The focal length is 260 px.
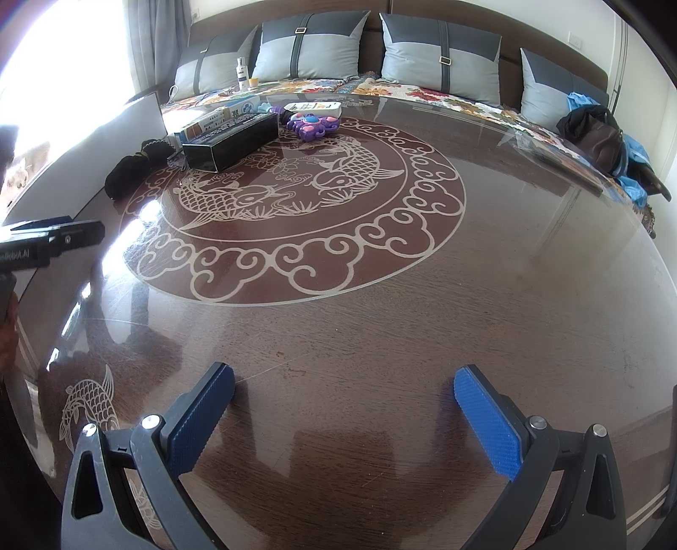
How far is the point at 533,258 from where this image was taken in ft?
0.526

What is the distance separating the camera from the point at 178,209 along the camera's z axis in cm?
19.4

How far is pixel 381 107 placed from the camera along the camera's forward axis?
1.205 ft

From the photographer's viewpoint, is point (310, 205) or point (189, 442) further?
point (310, 205)

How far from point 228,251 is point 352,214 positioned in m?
0.090

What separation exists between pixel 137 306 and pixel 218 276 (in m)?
0.066

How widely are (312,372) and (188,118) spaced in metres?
0.618

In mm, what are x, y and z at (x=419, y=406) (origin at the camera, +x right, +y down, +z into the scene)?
(35, 52, 106)

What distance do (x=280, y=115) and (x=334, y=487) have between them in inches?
14.41

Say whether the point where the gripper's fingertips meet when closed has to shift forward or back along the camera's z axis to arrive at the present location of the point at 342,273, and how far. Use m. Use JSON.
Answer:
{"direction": "forward", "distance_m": 0.020}

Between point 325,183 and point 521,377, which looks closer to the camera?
point 521,377

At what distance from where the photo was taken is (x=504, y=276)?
15.0cm

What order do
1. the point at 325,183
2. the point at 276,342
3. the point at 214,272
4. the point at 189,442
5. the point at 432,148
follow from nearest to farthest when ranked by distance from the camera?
1. the point at 189,442
2. the point at 276,342
3. the point at 214,272
4. the point at 325,183
5. the point at 432,148

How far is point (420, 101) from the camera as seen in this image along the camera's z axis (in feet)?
2.137

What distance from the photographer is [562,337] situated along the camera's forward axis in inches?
4.79

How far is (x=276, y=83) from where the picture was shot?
0.883m

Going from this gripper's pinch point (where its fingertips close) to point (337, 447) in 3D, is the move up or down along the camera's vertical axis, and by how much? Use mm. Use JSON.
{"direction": "down", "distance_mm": 30}

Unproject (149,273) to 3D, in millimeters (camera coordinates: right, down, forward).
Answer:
(-140, -13, 151)

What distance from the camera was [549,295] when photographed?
0.140 m

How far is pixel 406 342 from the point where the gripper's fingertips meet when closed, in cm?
3.3

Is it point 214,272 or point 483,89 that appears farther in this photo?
point 483,89

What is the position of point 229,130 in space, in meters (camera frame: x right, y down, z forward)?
(-0.118, -0.167, 0.217)

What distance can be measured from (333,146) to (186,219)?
17.0 cm

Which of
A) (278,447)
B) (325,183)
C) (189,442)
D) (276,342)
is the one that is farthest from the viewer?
(325,183)

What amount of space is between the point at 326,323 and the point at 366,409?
48 millimetres

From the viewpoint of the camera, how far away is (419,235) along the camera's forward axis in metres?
0.169

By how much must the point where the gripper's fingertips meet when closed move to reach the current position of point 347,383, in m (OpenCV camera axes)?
(0.001, 0.005, -0.016)
